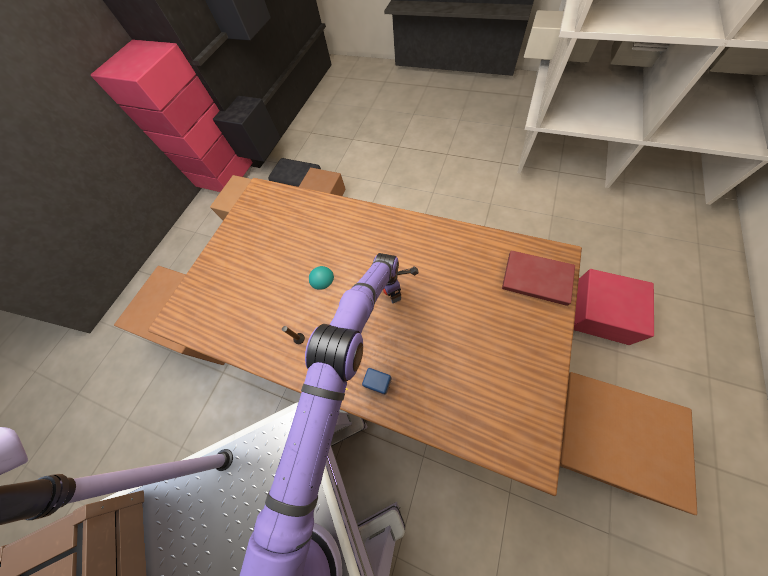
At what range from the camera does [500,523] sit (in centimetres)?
139.0

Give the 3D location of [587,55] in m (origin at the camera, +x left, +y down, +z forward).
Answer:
(-1.356, -1.549, 1.894)

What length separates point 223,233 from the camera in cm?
138.7

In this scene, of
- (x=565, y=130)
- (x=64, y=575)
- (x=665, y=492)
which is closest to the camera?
(x=64, y=575)

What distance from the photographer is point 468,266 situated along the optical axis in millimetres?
1172

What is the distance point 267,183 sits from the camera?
1500mm

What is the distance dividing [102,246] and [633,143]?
356.6 centimetres

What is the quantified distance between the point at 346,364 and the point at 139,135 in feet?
8.45

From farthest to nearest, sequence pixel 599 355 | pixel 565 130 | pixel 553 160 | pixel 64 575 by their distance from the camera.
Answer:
pixel 553 160, pixel 565 130, pixel 599 355, pixel 64 575

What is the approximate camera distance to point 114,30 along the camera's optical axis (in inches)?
69.99

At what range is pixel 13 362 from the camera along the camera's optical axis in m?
2.06

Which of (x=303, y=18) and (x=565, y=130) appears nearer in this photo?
(x=565, y=130)

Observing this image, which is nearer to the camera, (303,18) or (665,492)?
(665,492)

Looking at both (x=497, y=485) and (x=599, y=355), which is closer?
(x=497, y=485)

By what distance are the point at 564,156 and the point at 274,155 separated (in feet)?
8.35

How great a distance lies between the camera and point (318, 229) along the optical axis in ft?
4.38

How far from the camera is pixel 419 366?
1025mm

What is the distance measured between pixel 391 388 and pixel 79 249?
2333mm

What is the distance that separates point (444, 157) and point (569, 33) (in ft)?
3.73

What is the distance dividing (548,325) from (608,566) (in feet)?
4.02

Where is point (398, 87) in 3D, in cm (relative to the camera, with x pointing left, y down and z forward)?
(-15.0, -207.1, 293.6)

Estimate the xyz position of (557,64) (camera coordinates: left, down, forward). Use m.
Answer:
(-1.000, -1.288, 1.638)

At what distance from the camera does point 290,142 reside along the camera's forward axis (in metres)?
2.75
